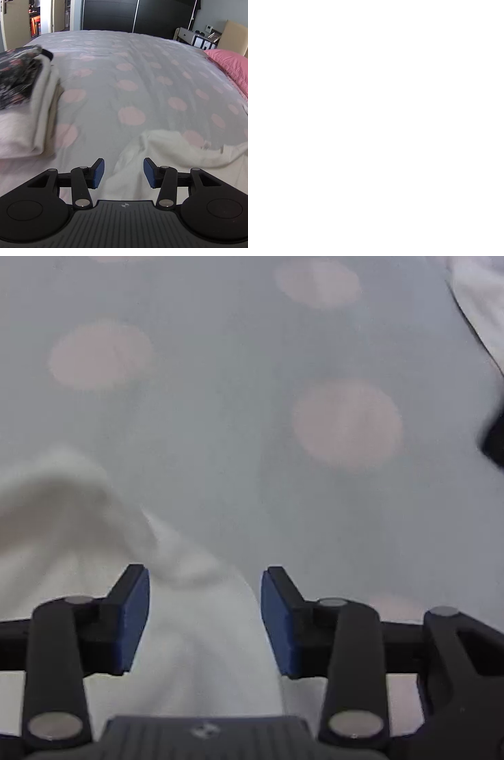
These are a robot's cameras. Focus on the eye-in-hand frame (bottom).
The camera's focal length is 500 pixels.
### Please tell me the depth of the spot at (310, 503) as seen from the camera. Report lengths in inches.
About 11.3 in.

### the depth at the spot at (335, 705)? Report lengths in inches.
About 2.6 in.

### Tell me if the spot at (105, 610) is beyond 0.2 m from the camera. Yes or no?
No.

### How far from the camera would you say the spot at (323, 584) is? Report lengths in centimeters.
About 26.2 cm.

